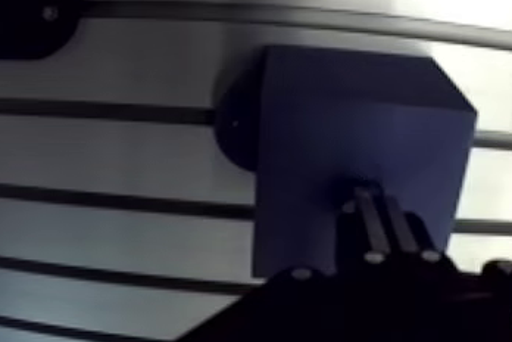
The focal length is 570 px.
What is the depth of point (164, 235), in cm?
29.3
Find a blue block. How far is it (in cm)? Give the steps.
Position in the image: (367, 114)
Edges: (258, 160), (464, 172)
Span in the image = √((464 - 258)² + (172 - 160)²) = 206 px
Physical span ≈ 7.2 cm
Depth = focal length × physical span / span in the image = 570 × 7.2 / 206 = 19.9 cm
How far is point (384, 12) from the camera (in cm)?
23.8
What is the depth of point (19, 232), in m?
0.296
